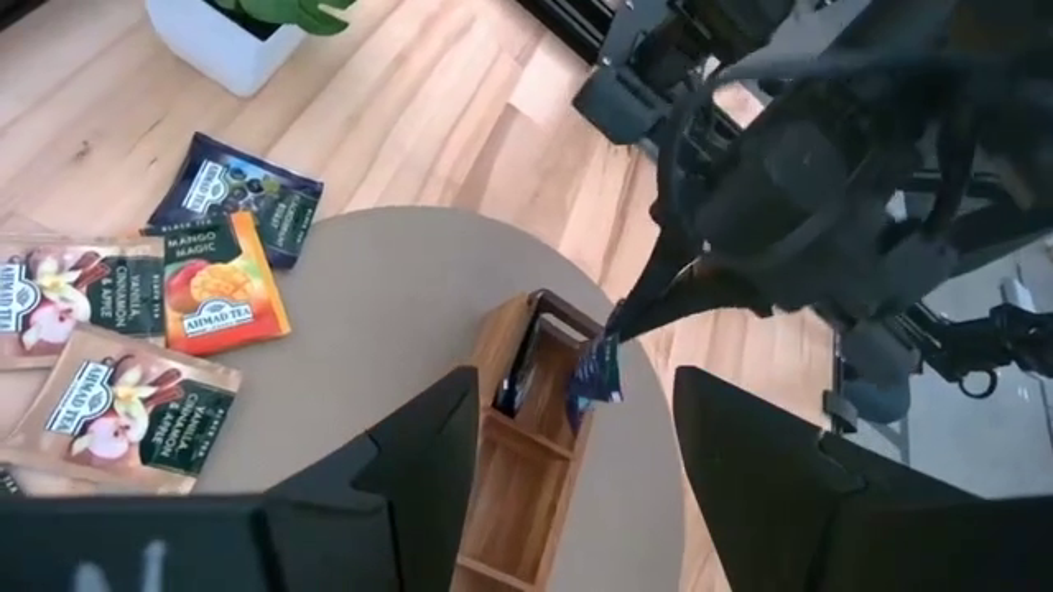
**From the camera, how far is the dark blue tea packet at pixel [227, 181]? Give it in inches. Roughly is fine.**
approximately 12 inches

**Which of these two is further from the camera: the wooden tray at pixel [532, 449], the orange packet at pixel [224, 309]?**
the wooden tray

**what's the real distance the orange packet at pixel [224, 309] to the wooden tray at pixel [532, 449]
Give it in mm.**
approximately 198 millimetres

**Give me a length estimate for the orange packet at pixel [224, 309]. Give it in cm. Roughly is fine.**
approximately 7 centimetres

